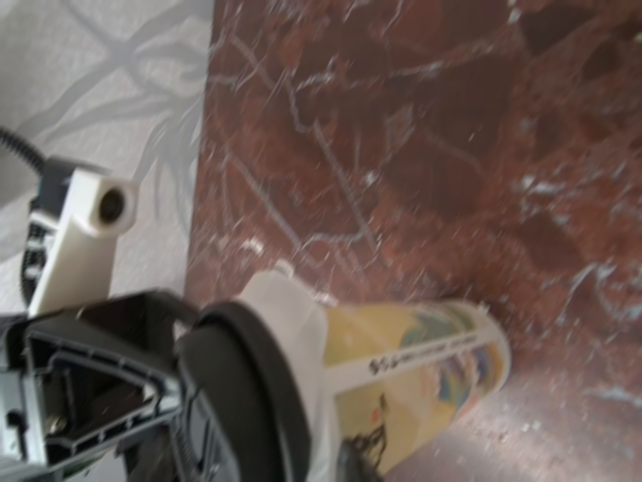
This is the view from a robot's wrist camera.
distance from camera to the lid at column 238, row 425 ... 3.7in
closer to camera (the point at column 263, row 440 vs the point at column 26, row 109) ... the point at column 263, row 440
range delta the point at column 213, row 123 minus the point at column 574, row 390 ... 12.2in
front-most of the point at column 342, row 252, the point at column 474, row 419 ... the point at column 474, row 419
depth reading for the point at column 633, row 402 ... 7.4in
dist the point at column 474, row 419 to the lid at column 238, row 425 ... 7.7in
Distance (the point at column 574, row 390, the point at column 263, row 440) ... 7.2in
